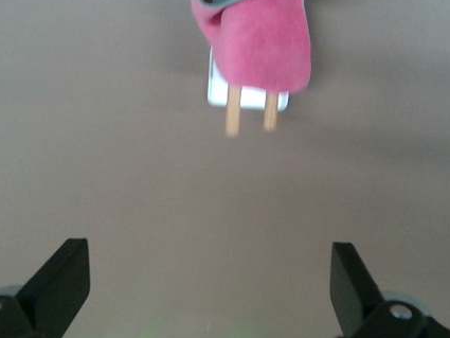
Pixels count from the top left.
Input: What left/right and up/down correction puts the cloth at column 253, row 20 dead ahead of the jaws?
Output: The alignment correction needed for the cloth at column 253, row 20 in the gripper's own frame is 25 mm to the right and 126 mm up.
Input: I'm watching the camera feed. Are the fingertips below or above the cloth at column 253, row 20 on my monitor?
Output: In the shot, the fingertips are below the cloth at column 253, row 20.
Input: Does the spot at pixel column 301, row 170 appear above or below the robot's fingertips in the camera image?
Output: The spot at pixel column 301, row 170 appears above the robot's fingertips in the camera image.
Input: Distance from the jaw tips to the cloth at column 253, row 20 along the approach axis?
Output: Moving straight along its axis, the tool tip reaches the level of the cloth at column 253, row 20 after 240 mm.
